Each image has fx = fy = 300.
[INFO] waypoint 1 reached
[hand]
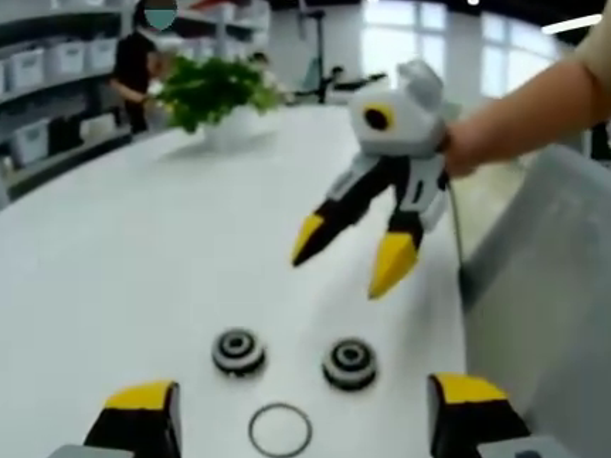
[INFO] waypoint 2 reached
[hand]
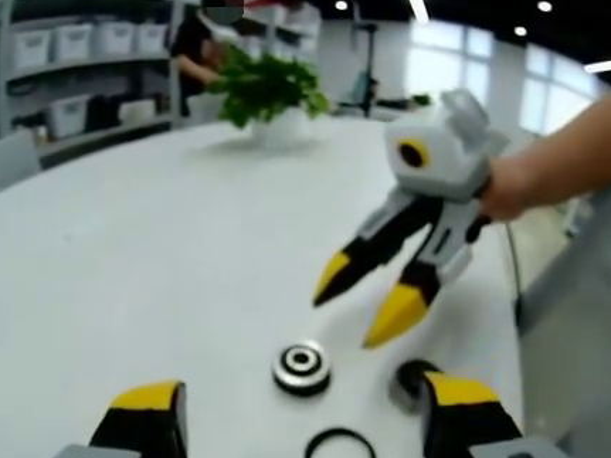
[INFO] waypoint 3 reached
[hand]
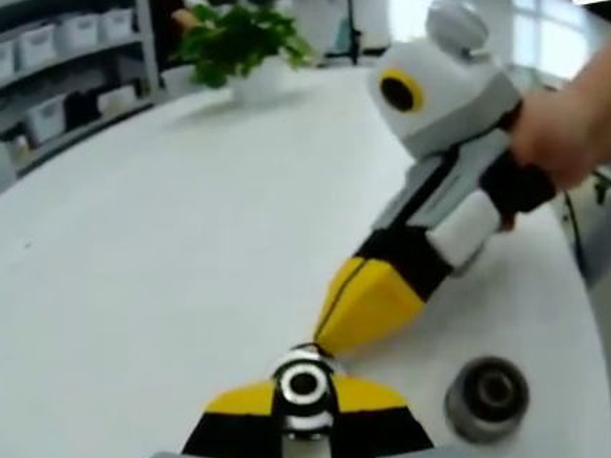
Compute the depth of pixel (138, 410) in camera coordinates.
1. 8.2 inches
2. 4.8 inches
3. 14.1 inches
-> 2
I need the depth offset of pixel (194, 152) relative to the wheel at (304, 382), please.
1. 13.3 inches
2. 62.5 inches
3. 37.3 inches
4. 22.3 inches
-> 1
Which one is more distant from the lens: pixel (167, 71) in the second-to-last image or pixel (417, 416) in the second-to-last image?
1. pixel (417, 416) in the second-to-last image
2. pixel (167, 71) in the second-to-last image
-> 2
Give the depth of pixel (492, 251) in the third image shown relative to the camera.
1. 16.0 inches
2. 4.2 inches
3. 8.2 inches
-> 3
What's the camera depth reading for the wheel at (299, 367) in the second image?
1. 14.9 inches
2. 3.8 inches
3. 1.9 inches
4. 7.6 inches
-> 4
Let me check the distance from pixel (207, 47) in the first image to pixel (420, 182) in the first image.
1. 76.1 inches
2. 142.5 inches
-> 2
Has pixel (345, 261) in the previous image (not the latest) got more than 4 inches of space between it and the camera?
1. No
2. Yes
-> 2
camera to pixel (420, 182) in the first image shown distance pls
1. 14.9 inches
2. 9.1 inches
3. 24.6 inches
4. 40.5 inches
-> 2
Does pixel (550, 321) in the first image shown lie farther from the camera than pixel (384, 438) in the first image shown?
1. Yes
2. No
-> 1
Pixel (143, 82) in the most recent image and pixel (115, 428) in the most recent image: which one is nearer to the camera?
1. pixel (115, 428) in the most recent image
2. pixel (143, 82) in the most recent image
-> 1
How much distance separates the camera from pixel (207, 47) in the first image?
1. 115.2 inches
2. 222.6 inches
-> 1
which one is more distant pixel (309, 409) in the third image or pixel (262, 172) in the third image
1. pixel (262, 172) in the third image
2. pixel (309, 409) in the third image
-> 1
